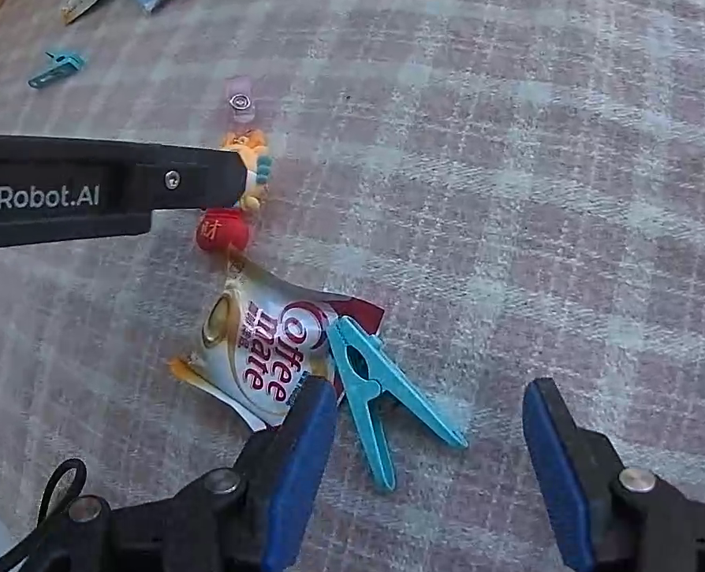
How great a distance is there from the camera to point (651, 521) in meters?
0.060

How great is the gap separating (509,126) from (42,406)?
247 millimetres

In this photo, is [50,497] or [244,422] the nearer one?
[244,422]

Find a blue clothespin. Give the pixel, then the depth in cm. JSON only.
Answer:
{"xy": [369, 387], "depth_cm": 14.3}

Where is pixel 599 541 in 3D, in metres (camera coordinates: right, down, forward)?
(0.038, 0.043, 0.064)

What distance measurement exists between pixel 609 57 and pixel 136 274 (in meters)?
0.215

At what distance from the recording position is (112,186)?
0.270ft

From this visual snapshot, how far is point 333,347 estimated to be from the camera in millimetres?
148

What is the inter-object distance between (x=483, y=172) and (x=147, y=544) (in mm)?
147

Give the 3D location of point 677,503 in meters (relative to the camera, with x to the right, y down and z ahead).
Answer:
(0.053, 0.038, 0.062)

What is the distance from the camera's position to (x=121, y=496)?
178 millimetres

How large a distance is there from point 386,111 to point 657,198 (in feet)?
0.344

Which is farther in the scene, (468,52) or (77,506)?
(468,52)

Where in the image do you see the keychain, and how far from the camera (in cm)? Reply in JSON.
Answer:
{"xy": [225, 229], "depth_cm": 17.2}

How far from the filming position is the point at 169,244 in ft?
0.642

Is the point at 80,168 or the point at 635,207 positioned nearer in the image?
the point at 80,168

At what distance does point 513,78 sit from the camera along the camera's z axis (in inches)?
6.48

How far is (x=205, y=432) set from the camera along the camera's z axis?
0.171m

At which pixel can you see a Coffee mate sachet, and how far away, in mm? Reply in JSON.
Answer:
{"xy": [262, 350], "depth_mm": 158}

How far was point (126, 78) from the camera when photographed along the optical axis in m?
0.238
